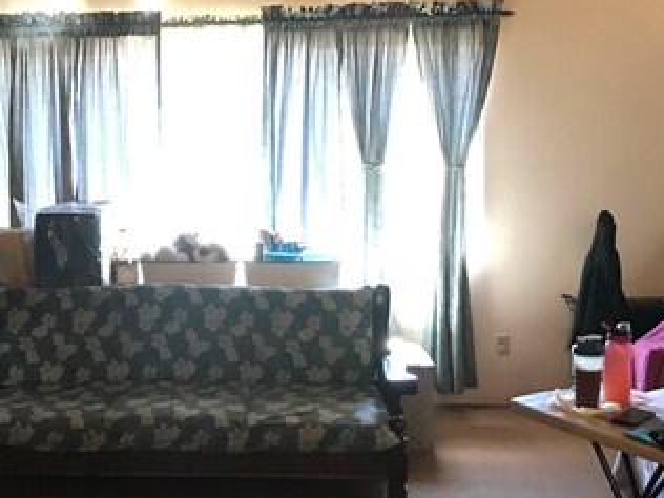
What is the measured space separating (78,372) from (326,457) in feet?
3.98

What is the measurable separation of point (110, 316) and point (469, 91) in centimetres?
220

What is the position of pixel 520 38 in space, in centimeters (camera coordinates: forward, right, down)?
(568, 95, -107)

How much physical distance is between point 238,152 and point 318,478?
212 cm

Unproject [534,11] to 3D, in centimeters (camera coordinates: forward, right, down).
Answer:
(568, 102, -121)

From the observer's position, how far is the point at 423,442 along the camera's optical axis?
16.5 feet

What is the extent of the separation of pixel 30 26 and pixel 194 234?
145 cm

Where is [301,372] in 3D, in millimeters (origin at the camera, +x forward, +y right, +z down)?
(4677, -134, 537)

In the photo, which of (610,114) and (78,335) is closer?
(78,335)

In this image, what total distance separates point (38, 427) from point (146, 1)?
99.7 inches

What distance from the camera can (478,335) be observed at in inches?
229

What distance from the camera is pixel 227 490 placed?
14.4 ft

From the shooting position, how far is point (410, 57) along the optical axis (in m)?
5.65

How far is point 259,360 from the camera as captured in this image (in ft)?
15.4

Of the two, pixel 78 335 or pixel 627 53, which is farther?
pixel 627 53

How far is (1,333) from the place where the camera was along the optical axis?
463cm

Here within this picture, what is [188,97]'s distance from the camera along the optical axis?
5.66 metres

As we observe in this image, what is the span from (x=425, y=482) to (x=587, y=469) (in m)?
0.72

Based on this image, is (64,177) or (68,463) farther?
(64,177)

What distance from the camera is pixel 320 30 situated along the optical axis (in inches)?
219

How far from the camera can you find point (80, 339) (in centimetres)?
464
